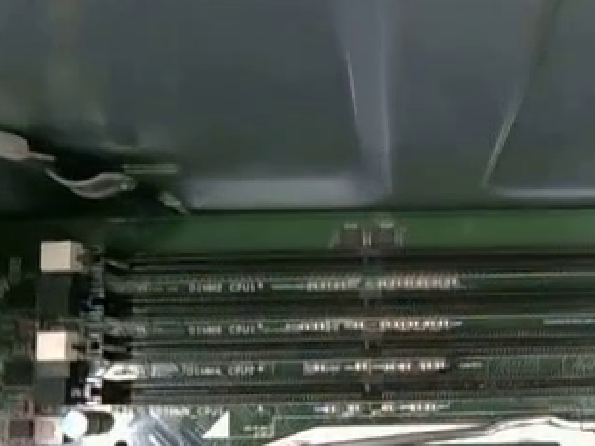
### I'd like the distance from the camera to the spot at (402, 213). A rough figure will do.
about 0.19 meters

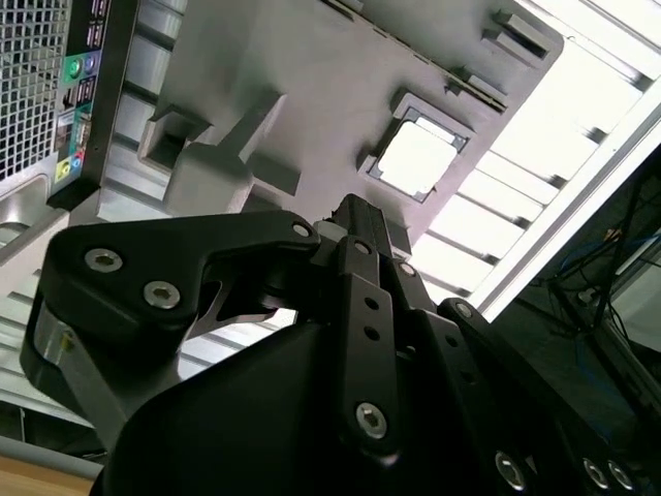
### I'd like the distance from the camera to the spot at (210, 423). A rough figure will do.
about 0.06 meters

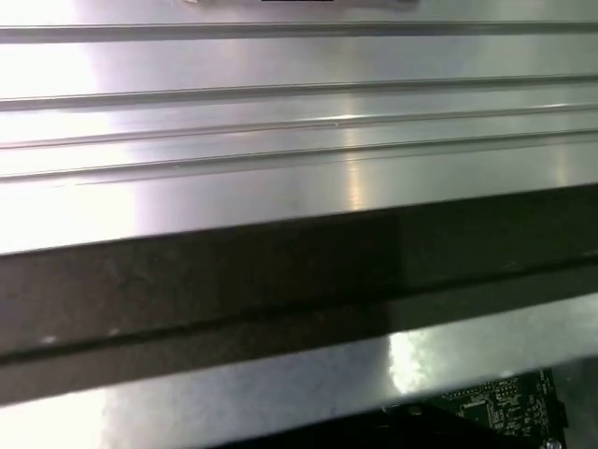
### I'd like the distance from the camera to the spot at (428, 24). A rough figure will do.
about 0.23 meters

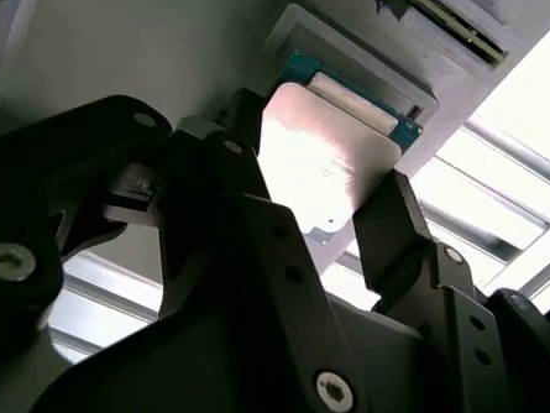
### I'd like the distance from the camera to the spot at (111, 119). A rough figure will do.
about 0.10 meters

